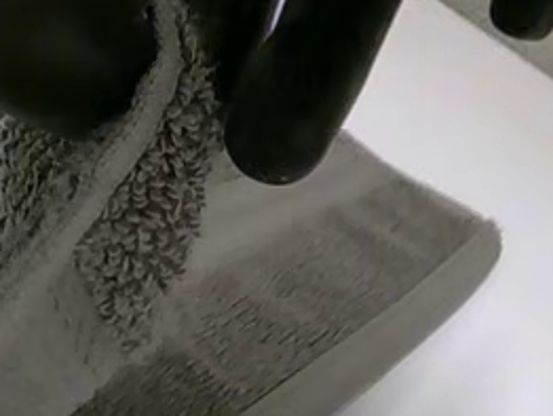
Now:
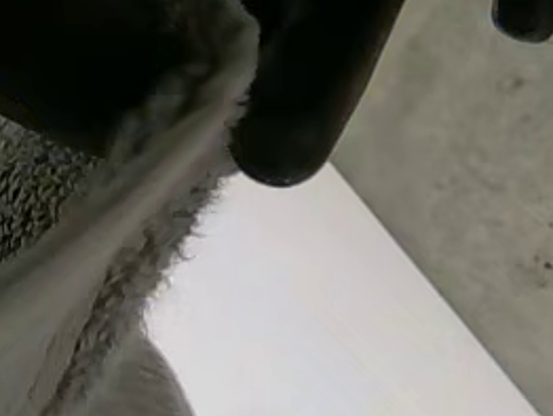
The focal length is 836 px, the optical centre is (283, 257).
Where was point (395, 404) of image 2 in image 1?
[436, 91]
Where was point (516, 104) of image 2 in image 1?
out of view
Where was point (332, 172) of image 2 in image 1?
out of view
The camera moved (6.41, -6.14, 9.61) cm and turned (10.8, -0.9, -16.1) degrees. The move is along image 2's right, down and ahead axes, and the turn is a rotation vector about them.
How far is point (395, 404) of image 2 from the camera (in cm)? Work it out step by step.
In image 1: (436, 91)
Lens distortion: small
With the camera's turn undone = (436, 91) rotated by (-10.8, 0.9, 16.1) degrees = (465, 298)
Parallax in y = 298 − 404 = -106 px
Pixels from centre = 298 − 257 = 41 px
Depth = (focal length × move down − pixels from centre × move ahead) / parallax = (836 × (-6.14) − 41 × 9.61) / (-106) = (-5133.04 − 394.01) / (-106) = -5527.05 / (-106) = 52.1 cm
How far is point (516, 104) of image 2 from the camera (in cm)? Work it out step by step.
In image 1: out of view, so can't triangulate
Depth by eye ≈ 61.3 cm
